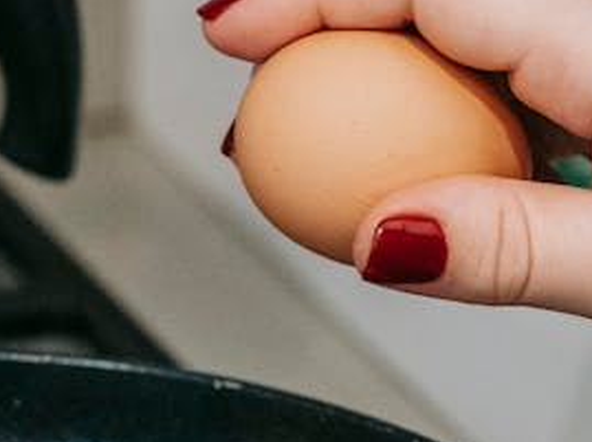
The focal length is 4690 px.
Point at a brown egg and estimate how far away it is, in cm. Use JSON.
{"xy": [364, 130], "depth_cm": 93.0}
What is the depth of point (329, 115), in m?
0.935
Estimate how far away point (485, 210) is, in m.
0.898
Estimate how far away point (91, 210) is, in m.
1.256
